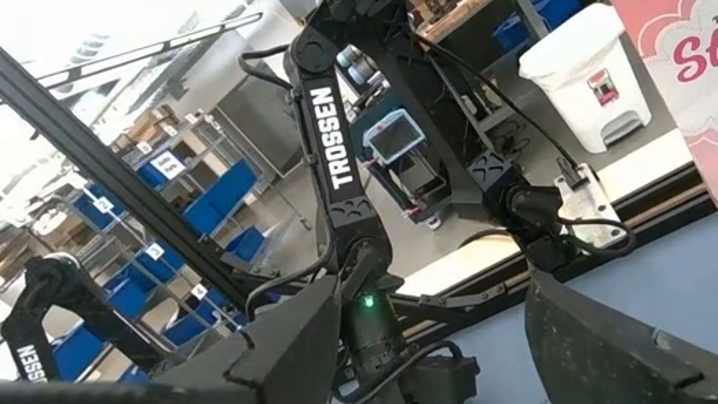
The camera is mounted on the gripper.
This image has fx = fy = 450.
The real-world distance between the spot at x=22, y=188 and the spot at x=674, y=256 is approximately 4.05 m.
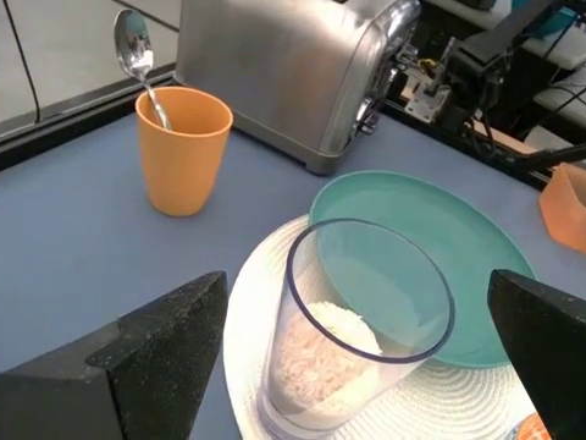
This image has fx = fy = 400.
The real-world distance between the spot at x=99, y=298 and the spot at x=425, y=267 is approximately 0.25 m.
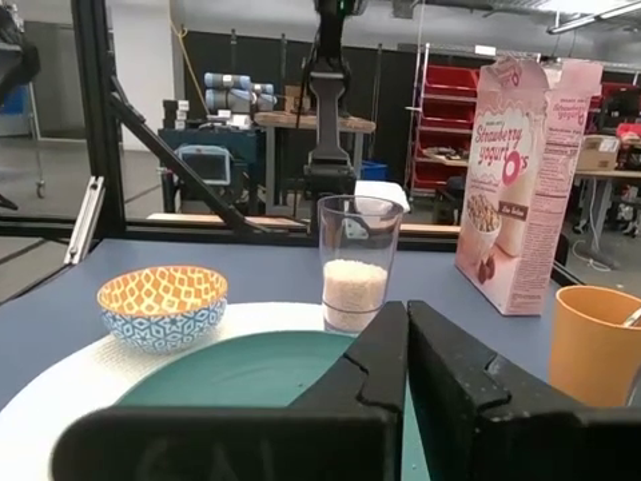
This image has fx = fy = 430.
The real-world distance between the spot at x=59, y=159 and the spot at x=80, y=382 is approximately 5.24 m.
